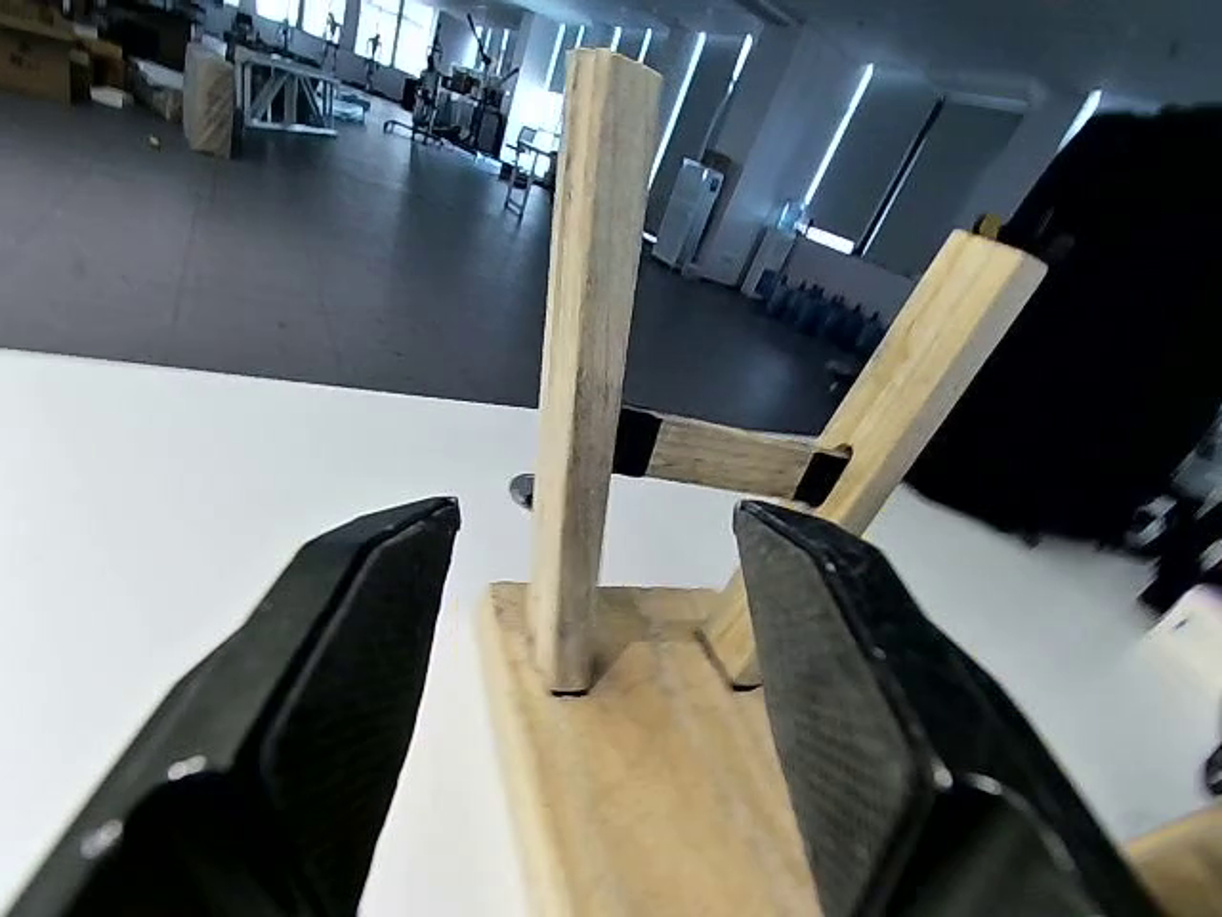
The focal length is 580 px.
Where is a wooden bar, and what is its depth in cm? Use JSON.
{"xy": [613, 90], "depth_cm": 13.3}
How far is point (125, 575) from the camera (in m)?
0.236
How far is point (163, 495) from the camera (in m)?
0.277
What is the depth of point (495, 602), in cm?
26.5
